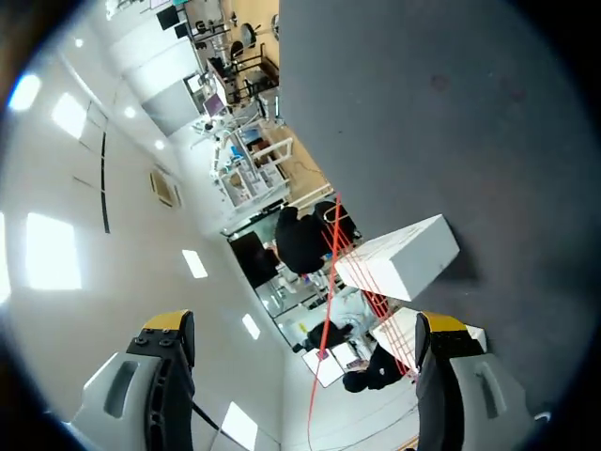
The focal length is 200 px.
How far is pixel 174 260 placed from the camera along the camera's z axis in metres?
2.71

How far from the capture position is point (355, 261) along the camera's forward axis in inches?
12.54

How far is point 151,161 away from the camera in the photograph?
3.09m

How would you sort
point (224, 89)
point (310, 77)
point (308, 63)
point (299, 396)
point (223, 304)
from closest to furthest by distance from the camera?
point (308, 63) < point (310, 77) < point (224, 89) < point (299, 396) < point (223, 304)

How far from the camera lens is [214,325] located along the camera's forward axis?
2.84m

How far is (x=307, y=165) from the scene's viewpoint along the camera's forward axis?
297.2 cm

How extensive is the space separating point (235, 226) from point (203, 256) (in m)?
2.04

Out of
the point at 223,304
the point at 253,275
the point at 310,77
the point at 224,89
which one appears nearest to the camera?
the point at 310,77

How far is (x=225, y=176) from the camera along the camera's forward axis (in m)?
4.65

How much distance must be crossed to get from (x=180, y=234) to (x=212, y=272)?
1182mm

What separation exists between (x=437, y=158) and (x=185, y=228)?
450.8 centimetres

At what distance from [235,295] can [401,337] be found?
5008 millimetres

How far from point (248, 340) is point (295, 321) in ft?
7.19

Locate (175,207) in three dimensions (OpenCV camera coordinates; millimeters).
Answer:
(-2831, -488, 3615)

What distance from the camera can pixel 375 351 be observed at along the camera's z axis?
1381 mm

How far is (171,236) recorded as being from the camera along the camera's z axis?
2.97 metres

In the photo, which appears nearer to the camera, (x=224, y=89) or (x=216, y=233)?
(x=224, y=89)

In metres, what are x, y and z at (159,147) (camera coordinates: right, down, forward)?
(-3.684, -2.055, 3.663)

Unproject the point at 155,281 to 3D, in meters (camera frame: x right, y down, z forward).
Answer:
(-1.940, 0.669, 1.957)

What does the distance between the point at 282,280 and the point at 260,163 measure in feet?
9.73

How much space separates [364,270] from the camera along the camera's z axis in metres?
0.29

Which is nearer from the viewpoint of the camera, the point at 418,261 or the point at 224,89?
the point at 418,261

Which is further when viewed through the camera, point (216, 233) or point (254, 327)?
point (216, 233)
